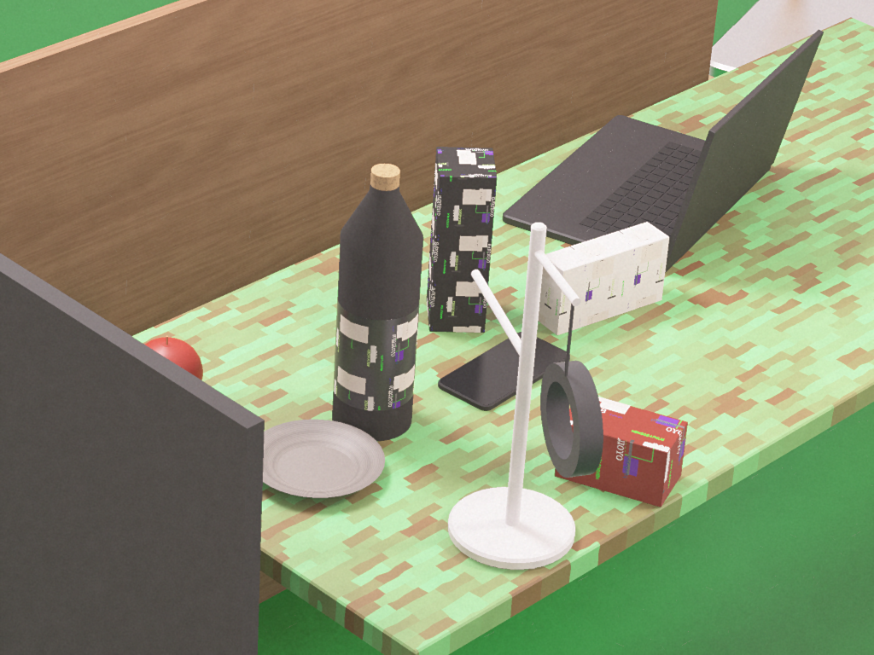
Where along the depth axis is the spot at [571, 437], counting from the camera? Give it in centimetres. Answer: 267 centimeters.
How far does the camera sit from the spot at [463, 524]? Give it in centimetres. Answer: 281 centimeters.
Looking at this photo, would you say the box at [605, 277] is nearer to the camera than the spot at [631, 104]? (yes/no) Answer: Yes.
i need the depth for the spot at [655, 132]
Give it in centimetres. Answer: 358 centimeters.
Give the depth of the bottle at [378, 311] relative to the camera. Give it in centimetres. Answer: 286 centimeters.
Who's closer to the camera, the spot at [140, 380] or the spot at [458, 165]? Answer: The spot at [140, 380].
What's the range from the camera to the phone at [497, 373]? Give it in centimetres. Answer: 306 centimeters.
